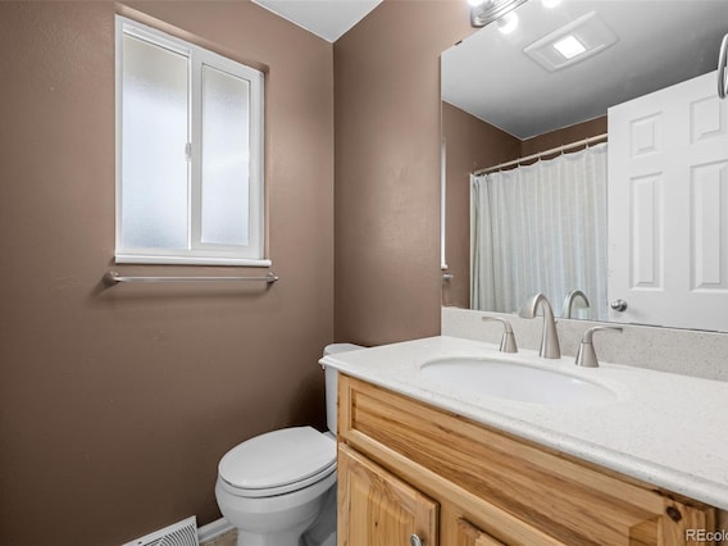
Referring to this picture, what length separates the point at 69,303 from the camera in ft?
4.05

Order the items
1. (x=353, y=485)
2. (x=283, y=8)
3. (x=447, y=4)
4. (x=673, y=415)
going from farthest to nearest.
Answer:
(x=283, y=8) → (x=447, y=4) → (x=353, y=485) → (x=673, y=415)

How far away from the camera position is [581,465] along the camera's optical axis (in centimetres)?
54

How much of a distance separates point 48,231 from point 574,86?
5.76 ft

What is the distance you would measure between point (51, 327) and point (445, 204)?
4.81 ft

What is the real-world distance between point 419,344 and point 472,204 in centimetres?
56

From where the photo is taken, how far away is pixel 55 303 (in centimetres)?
121

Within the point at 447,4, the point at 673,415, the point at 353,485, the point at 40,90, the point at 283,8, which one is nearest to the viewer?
the point at 673,415

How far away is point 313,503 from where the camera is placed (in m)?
1.21

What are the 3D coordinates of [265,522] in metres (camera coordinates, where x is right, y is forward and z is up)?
(-0.31, 1.14, -0.79)

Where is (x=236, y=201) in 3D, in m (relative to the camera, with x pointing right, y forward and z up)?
(-0.62, 1.74, 0.35)

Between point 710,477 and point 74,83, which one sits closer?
point 710,477

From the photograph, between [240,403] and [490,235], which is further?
[240,403]

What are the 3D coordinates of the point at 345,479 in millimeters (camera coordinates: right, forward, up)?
(-50, 957, -550)

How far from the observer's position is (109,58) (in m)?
1.31

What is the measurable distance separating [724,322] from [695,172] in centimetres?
35

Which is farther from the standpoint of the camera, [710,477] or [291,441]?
[291,441]

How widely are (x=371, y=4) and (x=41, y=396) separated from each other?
2.06m

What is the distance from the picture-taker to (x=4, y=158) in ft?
3.68

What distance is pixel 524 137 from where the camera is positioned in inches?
48.3

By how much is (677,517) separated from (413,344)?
2.75 ft

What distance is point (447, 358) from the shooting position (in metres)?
1.07

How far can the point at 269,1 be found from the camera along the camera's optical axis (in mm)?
1680
